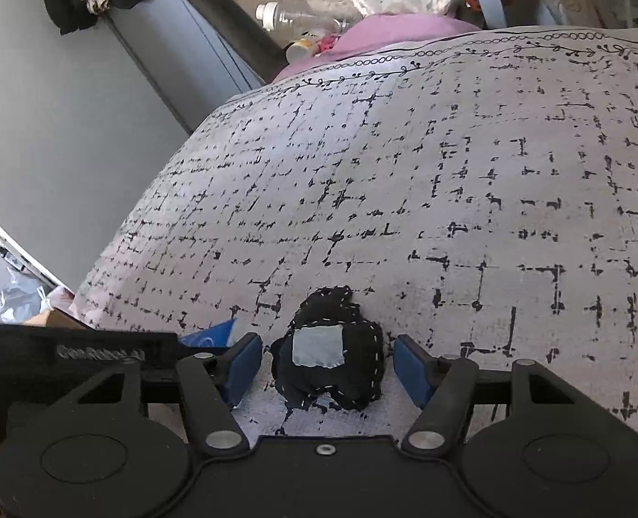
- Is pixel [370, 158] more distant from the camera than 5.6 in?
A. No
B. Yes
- B
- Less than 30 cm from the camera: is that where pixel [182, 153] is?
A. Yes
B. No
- B
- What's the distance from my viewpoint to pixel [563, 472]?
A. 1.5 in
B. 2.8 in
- A
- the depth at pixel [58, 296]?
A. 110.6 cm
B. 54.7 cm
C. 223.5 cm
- A
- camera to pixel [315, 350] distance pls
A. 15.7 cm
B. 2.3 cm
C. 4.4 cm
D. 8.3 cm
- A
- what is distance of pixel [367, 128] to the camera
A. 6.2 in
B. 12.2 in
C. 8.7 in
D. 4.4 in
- B
